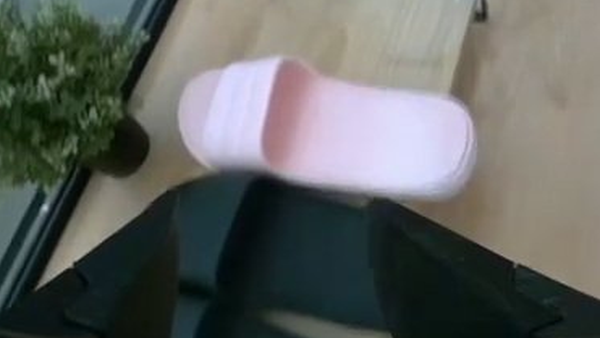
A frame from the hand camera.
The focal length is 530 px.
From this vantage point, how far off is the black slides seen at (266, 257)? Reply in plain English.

Depth: 377 mm.

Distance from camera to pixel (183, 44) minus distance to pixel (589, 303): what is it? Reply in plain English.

by 539 mm

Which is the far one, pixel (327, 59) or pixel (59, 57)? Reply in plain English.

Pixel (327, 59) sits farther back.

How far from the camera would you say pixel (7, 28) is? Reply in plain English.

Around 396 mm.

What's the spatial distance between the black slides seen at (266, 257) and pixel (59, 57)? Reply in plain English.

Looks like 222 mm.

